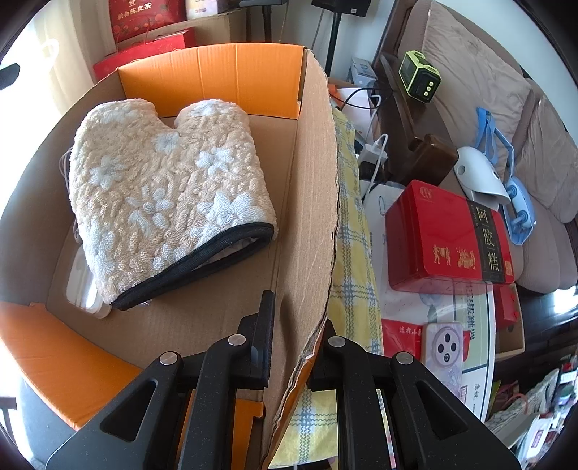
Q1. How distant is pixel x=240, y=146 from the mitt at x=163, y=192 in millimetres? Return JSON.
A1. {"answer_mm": 68}

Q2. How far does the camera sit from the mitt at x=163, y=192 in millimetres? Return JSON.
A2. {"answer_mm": 130}

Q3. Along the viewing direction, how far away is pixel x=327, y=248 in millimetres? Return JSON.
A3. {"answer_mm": 77}

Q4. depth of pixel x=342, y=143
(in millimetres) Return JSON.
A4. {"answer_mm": 244}

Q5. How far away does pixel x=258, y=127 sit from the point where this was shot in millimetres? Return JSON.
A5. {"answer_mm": 225}

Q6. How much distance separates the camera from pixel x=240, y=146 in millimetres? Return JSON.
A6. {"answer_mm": 159}

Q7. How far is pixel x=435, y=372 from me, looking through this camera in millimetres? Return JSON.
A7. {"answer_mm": 190}

